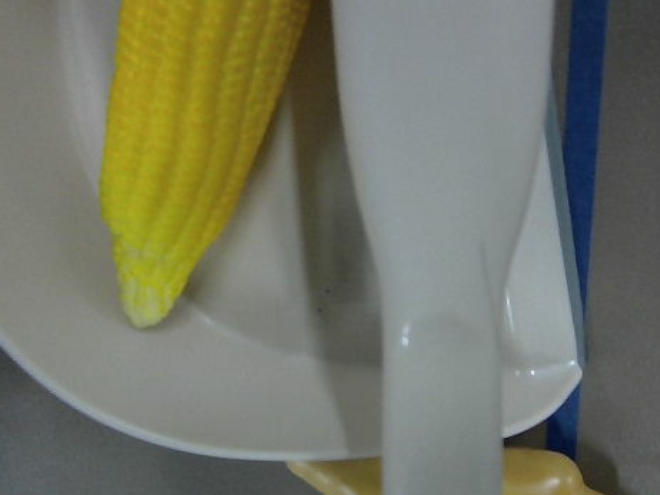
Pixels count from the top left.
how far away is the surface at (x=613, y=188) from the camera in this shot 7.8in.
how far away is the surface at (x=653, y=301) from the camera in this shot 8.0in.
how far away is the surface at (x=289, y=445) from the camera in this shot 7.8in.
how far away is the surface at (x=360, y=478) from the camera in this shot 8.6in.
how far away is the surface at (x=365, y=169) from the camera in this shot 4.7in.
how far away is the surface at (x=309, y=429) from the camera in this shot 8.2in.
